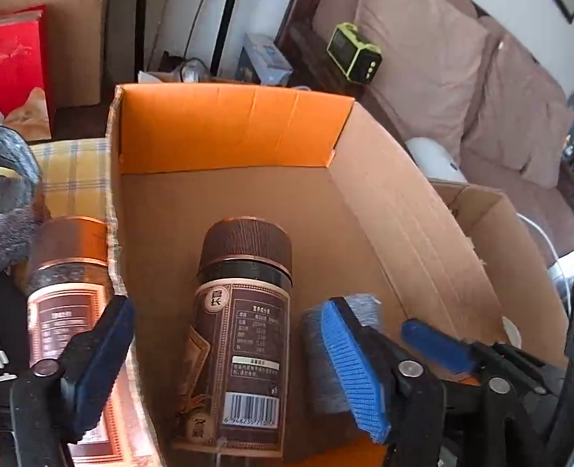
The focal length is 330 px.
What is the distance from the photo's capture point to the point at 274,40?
0.896 metres

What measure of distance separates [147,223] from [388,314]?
22.8cm

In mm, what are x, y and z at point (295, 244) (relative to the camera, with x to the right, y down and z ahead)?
(8, 10, 301)

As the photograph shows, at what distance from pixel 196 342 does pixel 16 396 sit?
12.4 cm

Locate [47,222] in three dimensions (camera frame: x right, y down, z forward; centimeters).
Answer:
(-14.5, -0.5, 16.5)

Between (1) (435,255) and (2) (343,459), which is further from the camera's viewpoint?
(1) (435,255)

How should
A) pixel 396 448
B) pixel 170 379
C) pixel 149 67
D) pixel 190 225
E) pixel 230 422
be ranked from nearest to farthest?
pixel 396 448 < pixel 230 422 < pixel 170 379 < pixel 190 225 < pixel 149 67

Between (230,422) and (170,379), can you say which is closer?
(230,422)

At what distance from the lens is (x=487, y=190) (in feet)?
1.375

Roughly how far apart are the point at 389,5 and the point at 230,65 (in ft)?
1.764

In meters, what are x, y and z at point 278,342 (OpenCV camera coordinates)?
(-0.003, 0.060, 0.178)

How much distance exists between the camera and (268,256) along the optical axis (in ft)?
0.677

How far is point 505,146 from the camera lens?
3.750 ft

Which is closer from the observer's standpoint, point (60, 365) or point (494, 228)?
point (60, 365)

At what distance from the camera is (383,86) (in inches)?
29.11

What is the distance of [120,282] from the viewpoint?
5.22 inches

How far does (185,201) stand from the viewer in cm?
28.4

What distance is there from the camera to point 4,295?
158 mm

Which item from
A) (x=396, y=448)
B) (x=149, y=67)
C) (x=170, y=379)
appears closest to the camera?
(x=396, y=448)

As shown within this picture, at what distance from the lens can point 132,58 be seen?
2.397ft

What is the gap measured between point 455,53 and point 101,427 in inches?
43.75

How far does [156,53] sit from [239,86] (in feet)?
2.409

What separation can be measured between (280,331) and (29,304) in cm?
14.5
